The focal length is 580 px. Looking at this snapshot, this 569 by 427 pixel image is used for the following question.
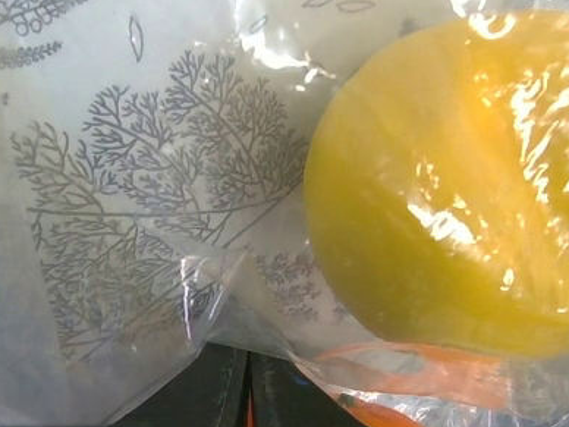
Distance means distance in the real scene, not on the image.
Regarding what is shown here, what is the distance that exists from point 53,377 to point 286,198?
69 millimetres

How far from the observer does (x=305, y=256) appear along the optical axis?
155mm

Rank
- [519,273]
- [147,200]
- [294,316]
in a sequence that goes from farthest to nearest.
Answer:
[294,316], [147,200], [519,273]

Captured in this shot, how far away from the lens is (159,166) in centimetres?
11.8

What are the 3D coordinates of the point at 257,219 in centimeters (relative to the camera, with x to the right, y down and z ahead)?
(-0.7, 0.2, 14.0)

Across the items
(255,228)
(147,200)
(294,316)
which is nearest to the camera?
(147,200)

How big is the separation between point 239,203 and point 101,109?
0.134 feet

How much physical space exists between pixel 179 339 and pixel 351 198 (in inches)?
2.68

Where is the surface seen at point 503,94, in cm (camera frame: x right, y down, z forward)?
(3.6, -2.0, 9.9)

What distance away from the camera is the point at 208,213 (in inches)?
5.14

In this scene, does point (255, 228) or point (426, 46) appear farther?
point (255, 228)

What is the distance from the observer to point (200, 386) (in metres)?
0.093

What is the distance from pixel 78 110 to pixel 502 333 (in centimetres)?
8.3

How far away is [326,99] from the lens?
0.135 metres

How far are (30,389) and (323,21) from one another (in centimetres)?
10.3

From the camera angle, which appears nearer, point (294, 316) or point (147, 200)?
point (147, 200)

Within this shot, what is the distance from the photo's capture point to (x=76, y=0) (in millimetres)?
95

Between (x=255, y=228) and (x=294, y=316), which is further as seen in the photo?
(x=294, y=316)

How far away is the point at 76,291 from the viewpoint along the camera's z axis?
12.0 centimetres

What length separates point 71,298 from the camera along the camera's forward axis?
0.392 ft

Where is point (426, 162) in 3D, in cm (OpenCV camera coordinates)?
(2.3, -0.8, 9.5)

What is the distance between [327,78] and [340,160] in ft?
0.127

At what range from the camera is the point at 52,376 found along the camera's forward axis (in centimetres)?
12.6
